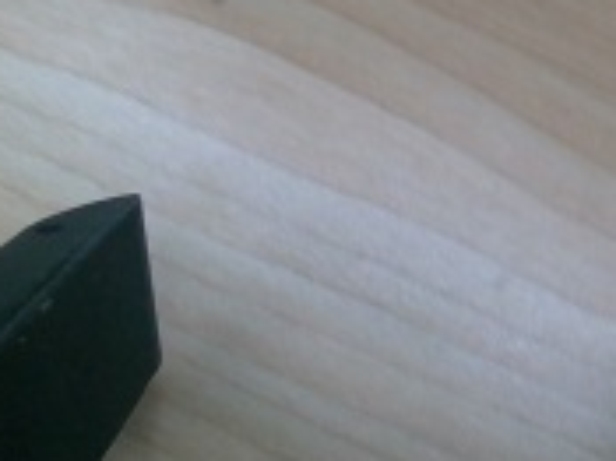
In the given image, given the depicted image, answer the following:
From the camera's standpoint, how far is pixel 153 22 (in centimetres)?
15.6

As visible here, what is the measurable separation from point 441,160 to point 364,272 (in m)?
0.028

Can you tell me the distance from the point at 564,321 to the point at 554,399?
14 mm

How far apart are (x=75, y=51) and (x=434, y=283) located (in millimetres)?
81

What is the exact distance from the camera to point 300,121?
147 millimetres

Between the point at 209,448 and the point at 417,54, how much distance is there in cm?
8.6

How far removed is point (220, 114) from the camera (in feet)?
0.482

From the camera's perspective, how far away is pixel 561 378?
4.99 inches

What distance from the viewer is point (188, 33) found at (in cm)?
15.5

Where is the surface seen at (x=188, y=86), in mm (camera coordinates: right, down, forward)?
(-22, -28, 149)

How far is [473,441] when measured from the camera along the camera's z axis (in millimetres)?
122

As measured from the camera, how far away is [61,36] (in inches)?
6.02

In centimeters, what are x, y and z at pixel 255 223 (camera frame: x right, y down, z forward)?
(-0.9, -0.1, 13.7)

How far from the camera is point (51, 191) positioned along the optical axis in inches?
5.44

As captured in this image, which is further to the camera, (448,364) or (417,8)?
(417,8)

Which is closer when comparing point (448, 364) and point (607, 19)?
point (448, 364)

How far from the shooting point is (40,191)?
13.8cm

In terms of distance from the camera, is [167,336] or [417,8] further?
[417,8]

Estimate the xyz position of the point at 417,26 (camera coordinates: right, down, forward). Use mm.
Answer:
(23, -44, 160)

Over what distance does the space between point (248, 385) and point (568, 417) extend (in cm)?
5.2

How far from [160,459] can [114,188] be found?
0.047 meters
